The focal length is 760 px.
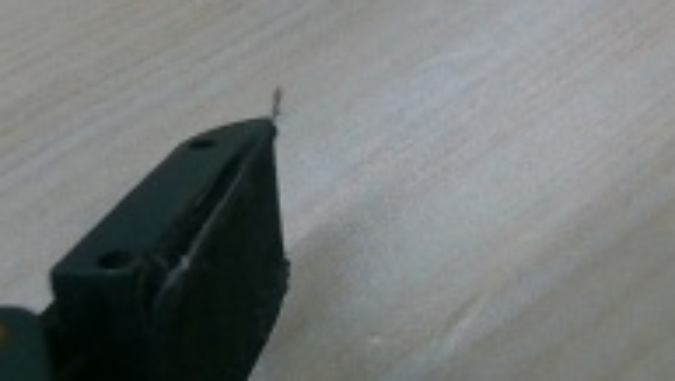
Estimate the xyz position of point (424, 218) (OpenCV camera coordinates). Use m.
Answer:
(0.014, 0.004, 0.121)

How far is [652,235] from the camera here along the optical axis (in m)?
0.115

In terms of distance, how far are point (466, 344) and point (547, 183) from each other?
0.028 m

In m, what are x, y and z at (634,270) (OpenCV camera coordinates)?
(0.046, 0.013, 0.114)

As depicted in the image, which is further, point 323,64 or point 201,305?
point 323,64

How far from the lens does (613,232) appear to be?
0.116 meters

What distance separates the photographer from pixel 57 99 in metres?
0.135

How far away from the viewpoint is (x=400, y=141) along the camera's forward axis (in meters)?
0.125

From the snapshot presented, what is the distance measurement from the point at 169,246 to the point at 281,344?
1.90 inches

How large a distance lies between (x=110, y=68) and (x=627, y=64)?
0.290 ft

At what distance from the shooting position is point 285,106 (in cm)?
12.9

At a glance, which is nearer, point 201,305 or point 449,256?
point 201,305

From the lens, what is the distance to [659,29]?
0.126m

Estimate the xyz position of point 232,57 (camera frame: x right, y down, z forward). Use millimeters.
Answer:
(-17, -23, 134)

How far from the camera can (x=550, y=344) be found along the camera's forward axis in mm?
112

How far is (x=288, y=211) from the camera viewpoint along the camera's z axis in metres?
0.124

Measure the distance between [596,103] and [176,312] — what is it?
0.081 m

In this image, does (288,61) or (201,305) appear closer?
(201,305)

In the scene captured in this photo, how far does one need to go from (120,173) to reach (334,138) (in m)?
0.034

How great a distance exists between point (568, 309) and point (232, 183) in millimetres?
58

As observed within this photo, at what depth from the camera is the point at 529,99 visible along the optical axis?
0.125 meters
